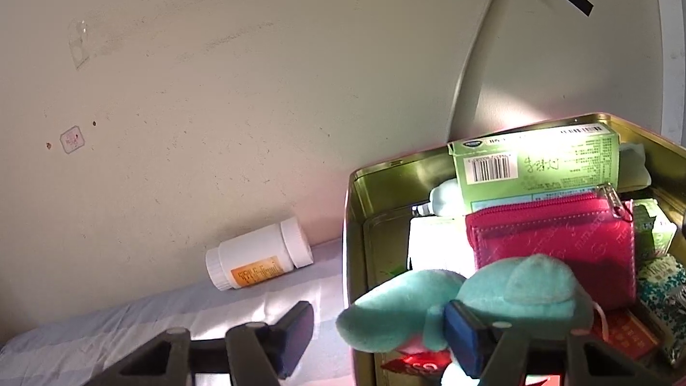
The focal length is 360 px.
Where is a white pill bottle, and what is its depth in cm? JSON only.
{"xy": [258, 257], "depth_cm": 33.1}
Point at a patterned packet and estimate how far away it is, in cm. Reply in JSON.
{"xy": [681, 306], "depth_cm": 15.9}
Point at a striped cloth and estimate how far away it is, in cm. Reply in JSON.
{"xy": [120, 340], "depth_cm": 31.4}
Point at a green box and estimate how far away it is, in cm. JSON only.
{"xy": [536, 166], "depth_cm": 22.9}
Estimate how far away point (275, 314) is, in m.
0.301
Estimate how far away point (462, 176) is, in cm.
24.1
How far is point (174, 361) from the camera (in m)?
0.072
